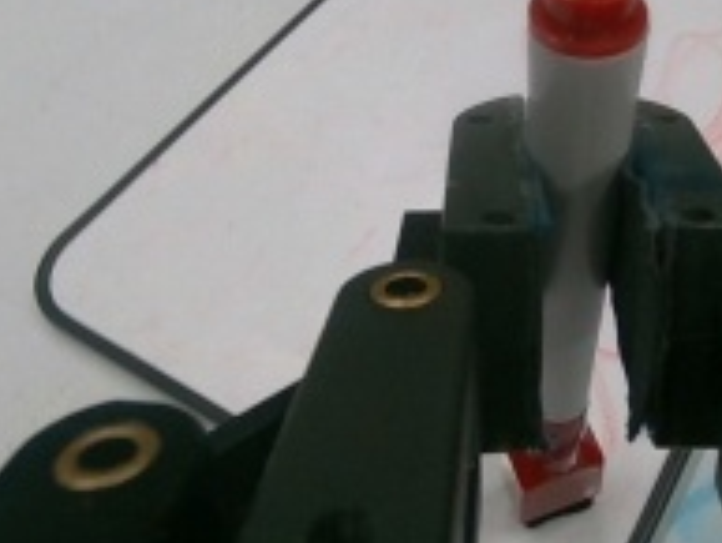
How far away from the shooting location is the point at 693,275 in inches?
3.12

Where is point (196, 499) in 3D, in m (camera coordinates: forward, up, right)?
(0.065, -0.017, -0.012)

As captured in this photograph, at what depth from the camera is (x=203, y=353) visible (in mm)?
197

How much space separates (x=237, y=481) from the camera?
0.239ft

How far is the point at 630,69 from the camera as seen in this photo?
84mm

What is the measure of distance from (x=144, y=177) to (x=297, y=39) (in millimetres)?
63

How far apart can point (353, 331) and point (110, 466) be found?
0.022 meters

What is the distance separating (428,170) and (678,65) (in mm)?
79

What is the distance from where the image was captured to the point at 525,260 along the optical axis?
0.269 feet

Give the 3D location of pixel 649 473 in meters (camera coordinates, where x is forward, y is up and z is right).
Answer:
(0.159, -0.041, 0.058)

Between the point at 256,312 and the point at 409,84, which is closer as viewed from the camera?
the point at 256,312

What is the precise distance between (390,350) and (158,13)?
23.5 cm

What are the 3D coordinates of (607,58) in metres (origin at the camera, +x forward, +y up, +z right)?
(0.082, 0.023, 0.026)

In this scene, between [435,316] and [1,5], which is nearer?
[435,316]

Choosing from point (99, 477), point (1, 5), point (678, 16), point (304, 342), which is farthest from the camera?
point (1, 5)

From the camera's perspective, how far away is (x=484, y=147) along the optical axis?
9.9cm

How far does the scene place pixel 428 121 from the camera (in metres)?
0.224

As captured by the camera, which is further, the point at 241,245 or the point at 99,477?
the point at 241,245

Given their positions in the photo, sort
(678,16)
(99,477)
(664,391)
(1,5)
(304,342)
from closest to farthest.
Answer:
1. (99,477)
2. (664,391)
3. (304,342)
4. (678,16)
5. (1,5)

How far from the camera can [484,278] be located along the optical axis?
0.083m

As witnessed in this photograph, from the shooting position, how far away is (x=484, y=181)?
91 mm

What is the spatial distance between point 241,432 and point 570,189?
0.148ft

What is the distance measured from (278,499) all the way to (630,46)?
0.187ft
